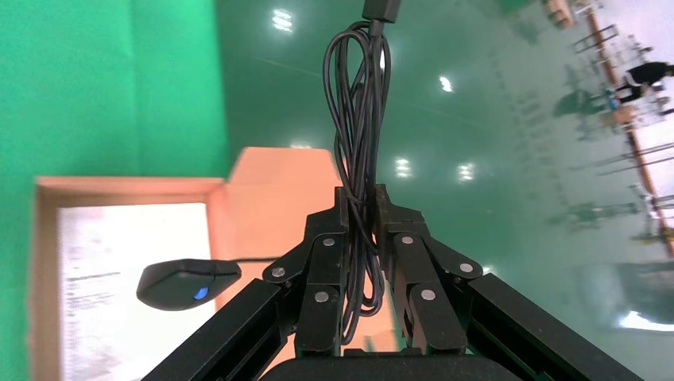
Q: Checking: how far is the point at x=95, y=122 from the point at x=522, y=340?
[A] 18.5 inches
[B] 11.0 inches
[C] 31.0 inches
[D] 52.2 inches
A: A
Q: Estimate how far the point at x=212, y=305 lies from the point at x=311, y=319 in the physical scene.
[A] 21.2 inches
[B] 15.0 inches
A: B
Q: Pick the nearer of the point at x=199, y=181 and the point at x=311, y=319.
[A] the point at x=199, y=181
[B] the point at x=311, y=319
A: B
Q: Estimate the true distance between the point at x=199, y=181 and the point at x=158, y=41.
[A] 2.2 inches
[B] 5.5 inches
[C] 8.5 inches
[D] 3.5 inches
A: C
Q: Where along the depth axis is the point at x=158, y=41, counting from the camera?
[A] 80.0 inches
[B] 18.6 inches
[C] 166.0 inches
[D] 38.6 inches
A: B
